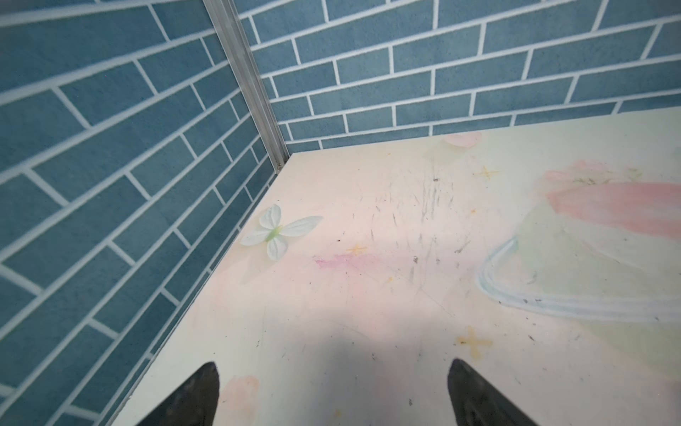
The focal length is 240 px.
**does the camera sit more than 21 cm from pixel [571, 145]**
yep

**the depth at pixel [488, 218], in centimeters?**
26.1 cm

**In this picture, how far from the camera is pixel [559, 223], in centimeters?**
23.6 cm

**Depth of pixel [204, 394] from the viewer, in centimeters?**
8.0 cm

